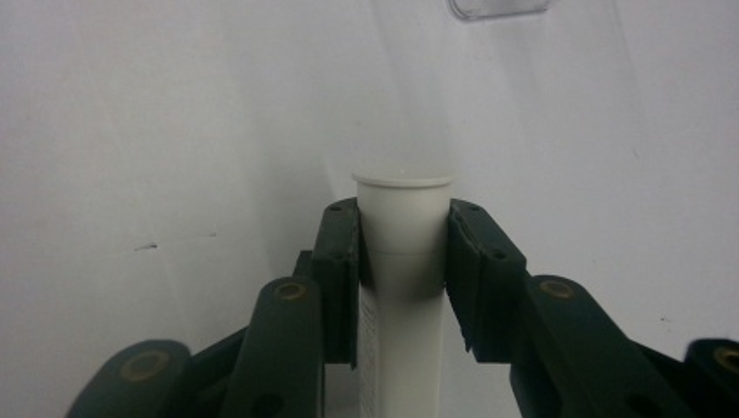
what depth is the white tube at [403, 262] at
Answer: Estimated at 92 millimetres.
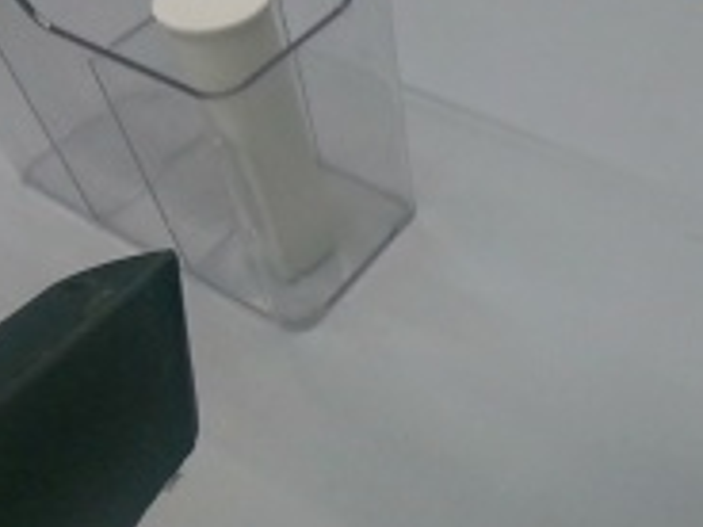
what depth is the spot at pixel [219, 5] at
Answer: Estimated at 194 millimetres.
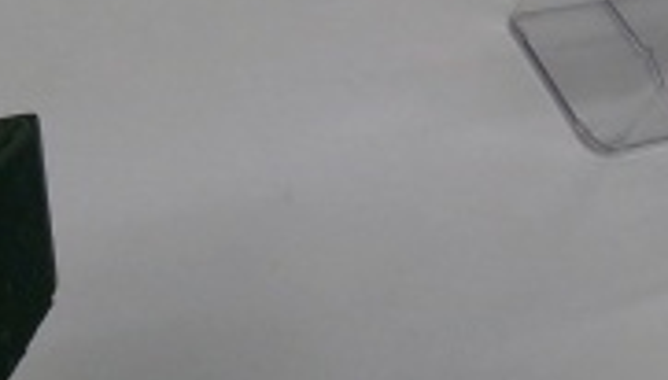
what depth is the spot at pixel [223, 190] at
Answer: Estimated at 206 millimetres.
